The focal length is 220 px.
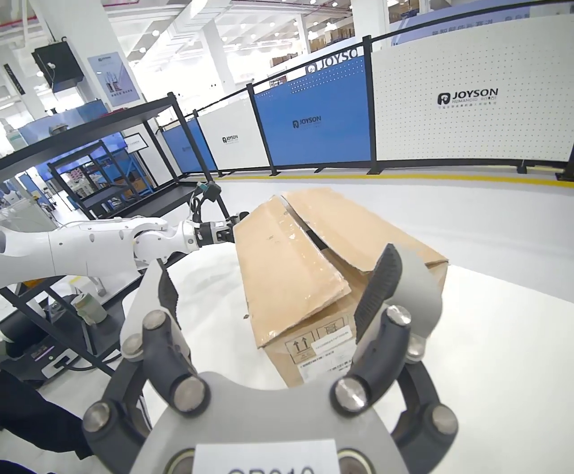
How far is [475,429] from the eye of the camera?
0.765ft

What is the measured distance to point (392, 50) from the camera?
1.627 metres

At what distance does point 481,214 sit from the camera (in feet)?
4.396

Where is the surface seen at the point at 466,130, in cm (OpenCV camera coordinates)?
(156.8, -88.1, 164.1)

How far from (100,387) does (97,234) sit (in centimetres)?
138.3

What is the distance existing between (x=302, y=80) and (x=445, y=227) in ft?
6.445

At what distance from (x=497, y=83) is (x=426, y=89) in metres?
0.482

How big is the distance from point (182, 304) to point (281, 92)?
8.546 ft

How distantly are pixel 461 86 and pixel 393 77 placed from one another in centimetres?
52.8

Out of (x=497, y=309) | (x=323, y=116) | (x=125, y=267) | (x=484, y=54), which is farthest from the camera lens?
(x=323, y=116)

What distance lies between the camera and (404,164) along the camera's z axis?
2.142 metres

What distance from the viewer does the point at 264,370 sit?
37.5 centimetres

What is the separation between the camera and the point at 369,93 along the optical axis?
6.278 feet

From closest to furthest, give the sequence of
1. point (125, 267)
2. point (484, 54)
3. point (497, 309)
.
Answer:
point (497, 309), point (125, 267), point (484, 54)

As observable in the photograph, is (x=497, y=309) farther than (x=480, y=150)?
No

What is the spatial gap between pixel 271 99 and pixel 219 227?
101.83 inches

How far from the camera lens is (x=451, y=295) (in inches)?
14.77

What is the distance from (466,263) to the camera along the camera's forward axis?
109.6cm

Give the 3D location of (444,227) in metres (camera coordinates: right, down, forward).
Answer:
(1.098, -0.067, 1.352)

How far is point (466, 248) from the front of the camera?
116.7cm

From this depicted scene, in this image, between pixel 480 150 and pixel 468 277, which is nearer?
pixel 468 277

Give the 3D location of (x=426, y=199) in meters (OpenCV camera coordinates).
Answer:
(1.186, -0.298, 1.642)

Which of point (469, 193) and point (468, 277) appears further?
point (469, 193)
